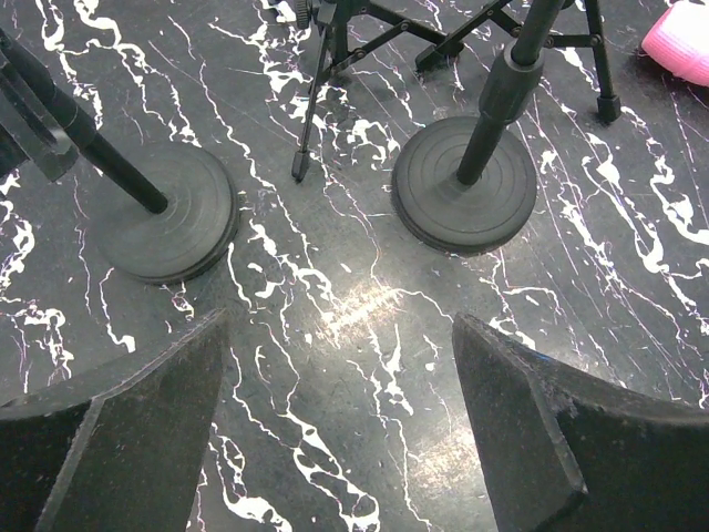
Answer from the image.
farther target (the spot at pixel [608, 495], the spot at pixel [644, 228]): The spot at pixel [644, 228]
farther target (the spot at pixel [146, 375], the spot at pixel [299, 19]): The spot at pixel [299, 19]
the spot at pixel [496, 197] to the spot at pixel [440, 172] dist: 1.8 inches
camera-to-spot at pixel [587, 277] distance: 12.8 inches
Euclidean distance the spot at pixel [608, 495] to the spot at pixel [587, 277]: 11.7 inches
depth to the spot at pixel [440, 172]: 13.1 inches
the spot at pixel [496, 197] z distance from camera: 12.9 inches
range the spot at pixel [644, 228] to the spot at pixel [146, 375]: 14.5 inches
